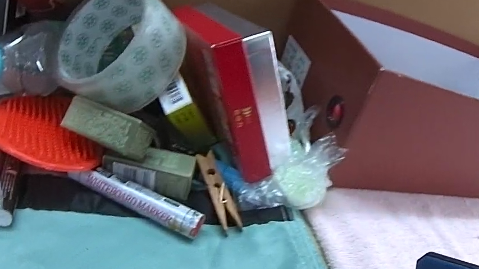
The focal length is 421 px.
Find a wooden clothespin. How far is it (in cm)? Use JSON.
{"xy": [218, 190], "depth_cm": 26.5}
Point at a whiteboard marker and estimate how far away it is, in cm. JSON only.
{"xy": [147, 198], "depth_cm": 24.4}
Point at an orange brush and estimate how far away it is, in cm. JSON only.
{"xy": [39, 129], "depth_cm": 25.1}
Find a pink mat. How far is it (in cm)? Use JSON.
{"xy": [467, 228], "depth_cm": 32.7}
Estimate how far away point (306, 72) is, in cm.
35.6
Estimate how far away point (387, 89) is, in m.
0.262
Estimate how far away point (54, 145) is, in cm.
24.5
